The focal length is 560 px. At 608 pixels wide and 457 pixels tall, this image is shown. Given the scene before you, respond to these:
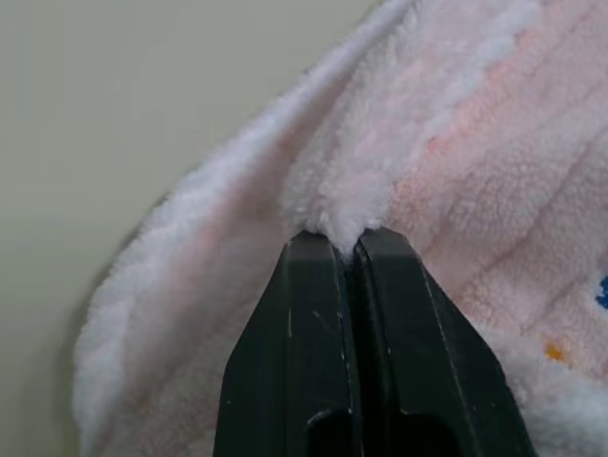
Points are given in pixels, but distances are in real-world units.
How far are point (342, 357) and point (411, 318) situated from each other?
0.011 metres

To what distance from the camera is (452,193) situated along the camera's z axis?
0.333 ft

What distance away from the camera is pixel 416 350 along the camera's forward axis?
6.6 centimetres

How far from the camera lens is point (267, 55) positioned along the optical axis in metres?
0.134

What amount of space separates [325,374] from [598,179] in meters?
0.069

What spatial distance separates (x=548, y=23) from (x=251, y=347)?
9.7 cm

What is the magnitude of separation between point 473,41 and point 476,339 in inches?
2.68

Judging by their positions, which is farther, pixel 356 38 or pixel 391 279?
pixel 356 38

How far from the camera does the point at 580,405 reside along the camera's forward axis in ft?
0.262

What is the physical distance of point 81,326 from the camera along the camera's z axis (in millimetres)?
105

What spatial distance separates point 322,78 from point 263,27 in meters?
0.031

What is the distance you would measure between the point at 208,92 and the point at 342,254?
67mm

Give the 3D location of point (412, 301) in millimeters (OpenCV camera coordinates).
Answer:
(14, 9, 72)

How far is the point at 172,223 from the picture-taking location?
0.373 feet

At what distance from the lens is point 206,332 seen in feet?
0.342

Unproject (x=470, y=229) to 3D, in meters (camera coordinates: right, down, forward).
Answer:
(0.030, 0.000, 0.100)

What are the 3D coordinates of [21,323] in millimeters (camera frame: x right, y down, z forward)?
(-56, 19, 110)

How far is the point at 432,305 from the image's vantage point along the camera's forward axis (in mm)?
72

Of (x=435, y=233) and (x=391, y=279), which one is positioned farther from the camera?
(x=435, y=233)

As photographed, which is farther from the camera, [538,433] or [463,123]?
[463,123]

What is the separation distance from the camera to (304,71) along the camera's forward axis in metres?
0.126
